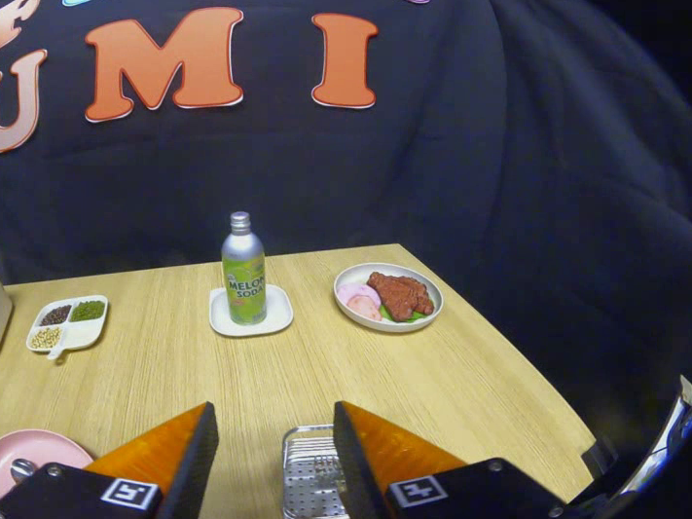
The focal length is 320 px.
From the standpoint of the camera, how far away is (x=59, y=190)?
527 mm

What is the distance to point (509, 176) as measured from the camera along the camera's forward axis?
72.9 centimetres

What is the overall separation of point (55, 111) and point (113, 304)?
55.3 cm

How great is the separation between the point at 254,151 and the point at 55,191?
517 mm

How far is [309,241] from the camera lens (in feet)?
2.739

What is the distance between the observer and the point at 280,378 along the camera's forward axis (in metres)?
0.396

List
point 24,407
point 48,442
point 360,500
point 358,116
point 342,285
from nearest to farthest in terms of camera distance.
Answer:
point 360,500 → point 48,442 → point 24,407 → point 342,285 → point 358,116

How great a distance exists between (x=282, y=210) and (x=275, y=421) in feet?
1.869

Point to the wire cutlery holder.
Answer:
(310, 474)

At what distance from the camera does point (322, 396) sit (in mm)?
372

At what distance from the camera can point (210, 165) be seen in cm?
64.4

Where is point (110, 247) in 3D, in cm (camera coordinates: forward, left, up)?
(65.8, 59.6, 4.6)

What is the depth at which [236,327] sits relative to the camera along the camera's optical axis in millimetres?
482

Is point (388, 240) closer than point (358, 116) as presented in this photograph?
No

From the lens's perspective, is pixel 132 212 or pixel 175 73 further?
pixel 132 212

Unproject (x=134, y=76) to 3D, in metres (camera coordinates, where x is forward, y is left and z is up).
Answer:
(0.462, 0.413, 0.473)

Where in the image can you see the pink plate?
[23,449]

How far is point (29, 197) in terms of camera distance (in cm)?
49.4

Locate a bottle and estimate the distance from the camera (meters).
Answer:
(243, 269), 0.434 meters

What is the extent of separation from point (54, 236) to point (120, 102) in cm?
44.5
